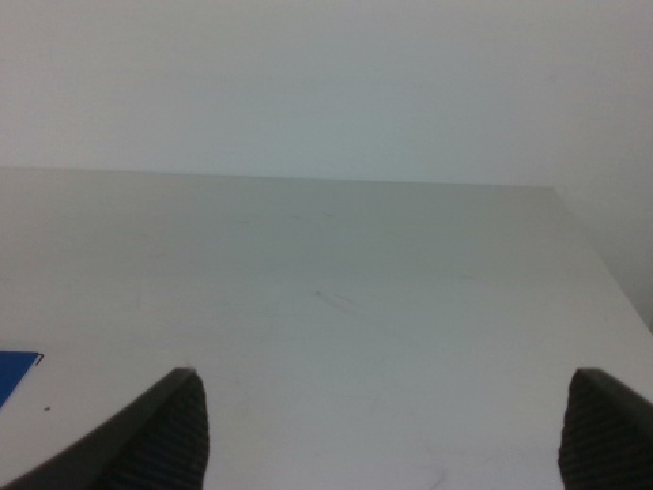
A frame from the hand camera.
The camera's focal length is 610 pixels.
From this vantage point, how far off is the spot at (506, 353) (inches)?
approx. 15.3 inches

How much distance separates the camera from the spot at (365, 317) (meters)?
approx. 0.419 meters

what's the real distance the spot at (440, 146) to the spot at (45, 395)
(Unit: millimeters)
approx. 426 millimeters

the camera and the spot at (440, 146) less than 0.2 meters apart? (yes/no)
no

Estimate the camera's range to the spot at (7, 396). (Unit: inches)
approx. 13.6 inches

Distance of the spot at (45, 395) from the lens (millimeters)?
approx. 349 millimeters

